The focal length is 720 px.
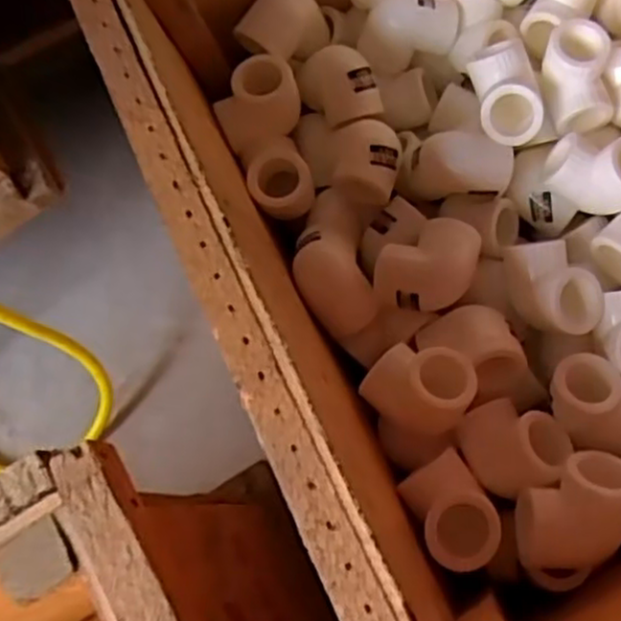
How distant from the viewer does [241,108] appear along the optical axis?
0.416 metres

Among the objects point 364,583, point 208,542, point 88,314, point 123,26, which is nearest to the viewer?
point 364,583

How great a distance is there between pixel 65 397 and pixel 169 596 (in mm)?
339

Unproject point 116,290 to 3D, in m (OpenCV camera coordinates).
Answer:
(-0.133, -0.017, 0.559)

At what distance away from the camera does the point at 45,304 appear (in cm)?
56.4

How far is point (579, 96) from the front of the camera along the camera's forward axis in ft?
1.223

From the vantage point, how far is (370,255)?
1.371 ft

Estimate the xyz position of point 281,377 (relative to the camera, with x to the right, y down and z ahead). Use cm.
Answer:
(-0.8, 2.1, 25.3)

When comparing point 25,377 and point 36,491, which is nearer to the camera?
point 36,491

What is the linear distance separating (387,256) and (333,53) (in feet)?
0.456

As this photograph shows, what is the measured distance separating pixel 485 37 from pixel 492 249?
0.133 meters

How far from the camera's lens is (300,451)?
245 millimetres

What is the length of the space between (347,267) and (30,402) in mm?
282

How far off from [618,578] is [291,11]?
1.191ft

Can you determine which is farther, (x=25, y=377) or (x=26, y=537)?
(x=25, y=377)

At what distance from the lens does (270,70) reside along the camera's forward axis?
415mm

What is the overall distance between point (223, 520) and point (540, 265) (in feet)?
0.674

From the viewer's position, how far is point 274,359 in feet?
0.834

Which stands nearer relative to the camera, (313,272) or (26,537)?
(26,537)

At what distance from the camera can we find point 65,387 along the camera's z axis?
1.843 ft

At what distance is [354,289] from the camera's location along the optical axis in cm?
39.5

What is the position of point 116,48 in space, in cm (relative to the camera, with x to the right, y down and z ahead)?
(-7.5, -10.7, 30.3)

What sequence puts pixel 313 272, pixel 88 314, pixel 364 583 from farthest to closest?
pixel 88 314, pixel 313 272, pixel 364 583
